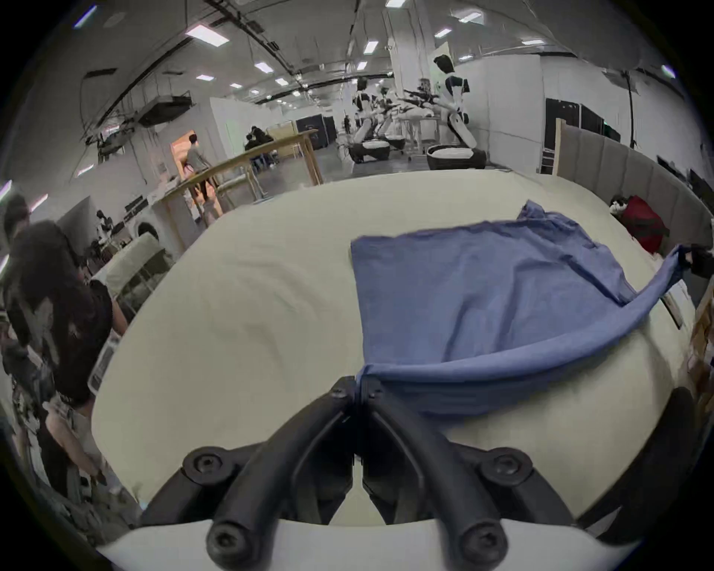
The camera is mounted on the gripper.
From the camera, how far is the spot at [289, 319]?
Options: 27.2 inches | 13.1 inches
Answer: 13.1 inches
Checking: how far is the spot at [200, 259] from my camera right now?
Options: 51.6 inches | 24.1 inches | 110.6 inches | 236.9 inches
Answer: 24.1 inches
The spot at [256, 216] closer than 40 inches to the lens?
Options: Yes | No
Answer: Yes
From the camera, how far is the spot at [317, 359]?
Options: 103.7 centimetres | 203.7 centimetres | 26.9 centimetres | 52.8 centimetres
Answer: 26.9 centimetres
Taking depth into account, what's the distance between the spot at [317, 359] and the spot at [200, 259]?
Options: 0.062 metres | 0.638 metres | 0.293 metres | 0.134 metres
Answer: 0.638 metres
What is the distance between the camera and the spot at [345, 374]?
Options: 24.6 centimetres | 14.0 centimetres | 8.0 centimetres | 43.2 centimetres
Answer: 24.6 centimetres
